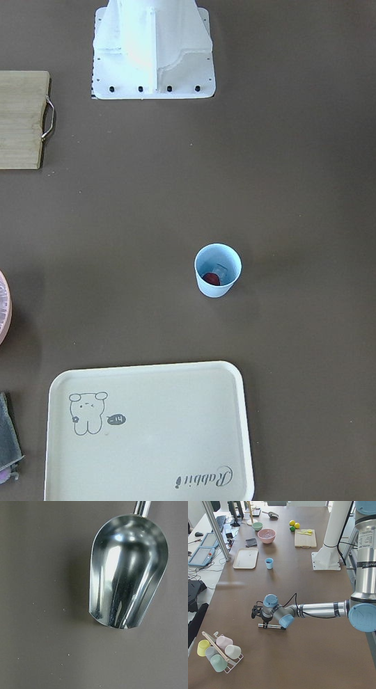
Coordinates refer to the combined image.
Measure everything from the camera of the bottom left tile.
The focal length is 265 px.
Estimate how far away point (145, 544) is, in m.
0.338
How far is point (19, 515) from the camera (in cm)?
36.9
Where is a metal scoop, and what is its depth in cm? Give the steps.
Position in the image: (127, 572)
Opposite edges: (91, 549), (168, 555)
Span in pixels = sqrt((168 - 91)**2 + (555 - 549)**2) = 77 px
Actual span ~ 9.5 cm
Distance = focal length * actual span / span in pixels = 265 * 9.5 / 77 = 32.7 cm
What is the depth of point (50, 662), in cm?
36.5
